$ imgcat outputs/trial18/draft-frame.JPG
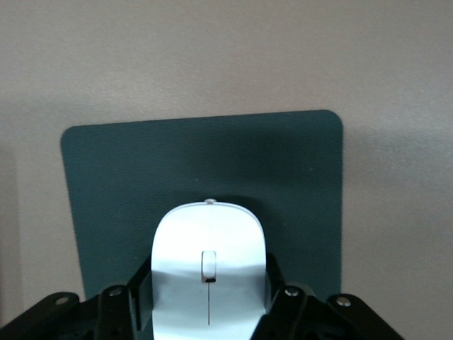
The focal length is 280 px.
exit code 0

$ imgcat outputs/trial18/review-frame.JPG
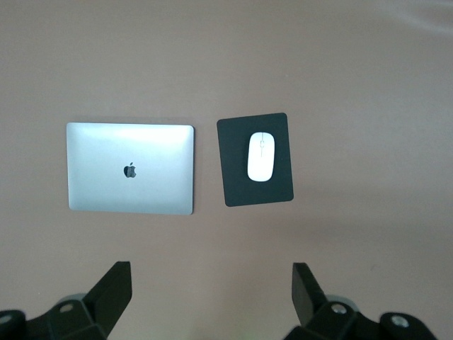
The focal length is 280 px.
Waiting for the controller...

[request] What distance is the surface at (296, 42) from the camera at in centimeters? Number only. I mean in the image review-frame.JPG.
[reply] 62.3
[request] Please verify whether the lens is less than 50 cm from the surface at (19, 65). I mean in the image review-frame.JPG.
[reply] no
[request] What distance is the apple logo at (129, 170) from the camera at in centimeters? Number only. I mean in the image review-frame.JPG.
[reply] 65.0
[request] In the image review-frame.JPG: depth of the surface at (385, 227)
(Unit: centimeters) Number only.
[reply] 65.8
